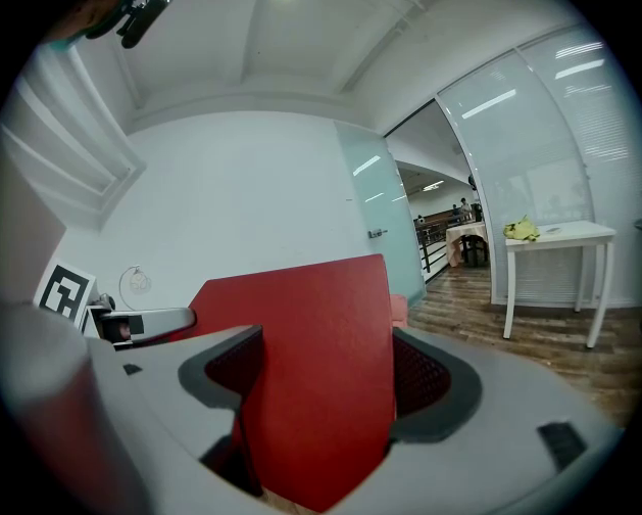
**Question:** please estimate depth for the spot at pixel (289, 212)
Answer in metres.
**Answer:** 1.23 metres.

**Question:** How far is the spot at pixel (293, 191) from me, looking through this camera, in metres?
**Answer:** 1.24 metres.

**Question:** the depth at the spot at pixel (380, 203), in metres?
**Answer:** 1.58 metres.

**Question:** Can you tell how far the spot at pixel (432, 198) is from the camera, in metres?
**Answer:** 3.89 metres.

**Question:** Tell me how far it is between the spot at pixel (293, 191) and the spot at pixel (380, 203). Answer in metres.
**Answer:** 0.96 metres.

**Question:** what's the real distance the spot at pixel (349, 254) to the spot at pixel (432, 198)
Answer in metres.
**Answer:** 4.35 metres.

